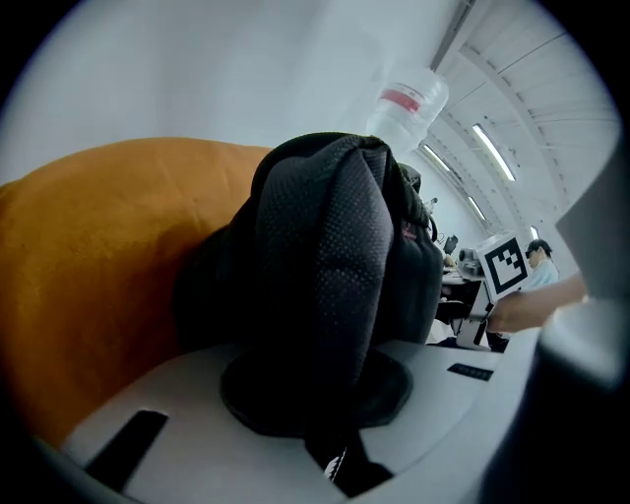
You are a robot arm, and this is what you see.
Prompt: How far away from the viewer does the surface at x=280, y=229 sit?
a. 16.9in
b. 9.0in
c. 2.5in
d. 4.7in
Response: c

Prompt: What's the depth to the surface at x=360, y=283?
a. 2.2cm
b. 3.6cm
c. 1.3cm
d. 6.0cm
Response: d

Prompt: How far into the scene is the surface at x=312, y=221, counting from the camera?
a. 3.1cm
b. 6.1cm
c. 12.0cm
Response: b

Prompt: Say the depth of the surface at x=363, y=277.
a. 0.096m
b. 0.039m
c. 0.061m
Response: c

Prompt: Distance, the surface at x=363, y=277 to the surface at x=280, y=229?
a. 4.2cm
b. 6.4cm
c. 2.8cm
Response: a

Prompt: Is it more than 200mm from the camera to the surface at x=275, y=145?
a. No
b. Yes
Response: b

